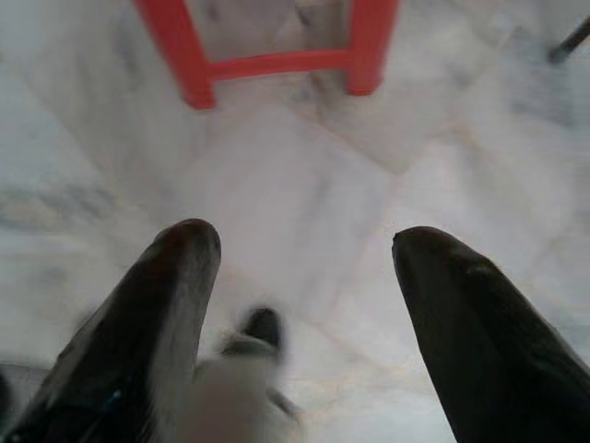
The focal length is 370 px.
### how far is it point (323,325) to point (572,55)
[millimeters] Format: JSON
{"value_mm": 660}

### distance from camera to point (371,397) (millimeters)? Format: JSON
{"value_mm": 651}

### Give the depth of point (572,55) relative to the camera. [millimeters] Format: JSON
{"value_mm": 666}

